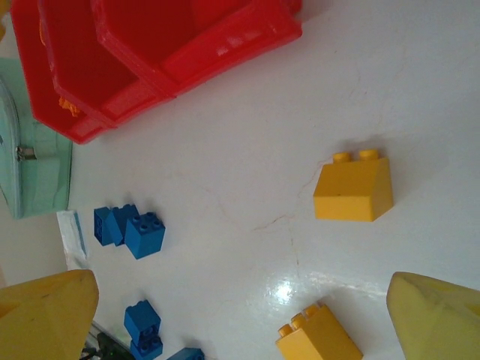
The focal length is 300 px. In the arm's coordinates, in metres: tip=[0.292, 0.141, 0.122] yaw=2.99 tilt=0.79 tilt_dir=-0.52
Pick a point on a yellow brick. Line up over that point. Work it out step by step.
Yellow brick: at (354, 189)
Going straight down, the gripper lands at: (349, 223)
Offset right in the image: about -0.001 m
Offset up in the image: about 0.018 m
Image right, in the arm's axes = (cos(yaw), sin(yaw)) = (cos(2.99), sin(2.99)) = (-0.989, 0.151)
Image up, in the arm's axes = (-sin(yaw), cos(yaw)) = (-0.151, -0.989)
Move = offset right * image right + offset up * image up = -0.001 * (-0.989, 0.151) + 0.018 * (-0.151, -0.989) = (-0.002, -0.018) m
Goal = tip + move = (0.292, 0.141) + (-0.002, -0.018) = (0.290, 0.123) m
Length of the move = sqrt((-0.002)^2 + (-0.018)^2) = 0.018 m
Lined up already (within 0.02 m)? 0.018 < 0.02, so yes
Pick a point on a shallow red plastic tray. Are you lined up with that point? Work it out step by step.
Shallow red plastic tray: at (177, 37)
Going straight down, the gripper lands at: (349, 223)
Offset right in the image: about -0.152 m
Offset up in the image: about 0.116 m
Image right, in the arm's axes = (cos(yaw), sin(yaw)) = (cos(2.99), sin(2.99)) = (-0.989, 0.151)
Image up, in the arm's axes = (-sin(yaw), cos(yaw)) = (-0.151, -0.989)
Move = offset right * image right + offset up * image up = -0.152 * (-0.989, 0.151) + 0.116 * (-0.151, -0.989) = (0.133, -0.138) m
Goal = tip + move = (0.292, 0.141) + (0.133, -0.138) = (0.425, 0.003) m
Length of the move = sqrt(0.133^2 + (-0.138)^2) = 0.192 m
Lined up (within 0.02 m)? 0.192 >= 0.02, so no
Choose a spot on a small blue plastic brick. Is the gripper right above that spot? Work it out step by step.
Small blue plastic brick: at (145, 230)
Going straight down, the gripper lands at: (349, 223)
Offset right in the image: about -0.227 m
Offset up in the image: about -0.068 m
Image right, in the arm's axes = (cos(yaw), sin(yaw)) = (cos(2.99), sin(2.99)) = (-0.989, 0.151)
Image up, in the arm's axes = (-sin(yaw), cos(yaw)) = (-0.151, -0.989)
Move = offset right * image right + offset up * image up = -0.227 * (-0.989, 0.151) + (-0.068) * (-0.151, -0.989) = (0.235, 0.033) m
Goal = tip + move = (0.292, 0.141) + (0.235, 0.033) = (0.527, 0.174) m
Length of the move = sqrt(0.235^2 + 0.033^2) = 0.237 m
Lined up (within 0.02 m)? 0.237 >= 0.02, so no
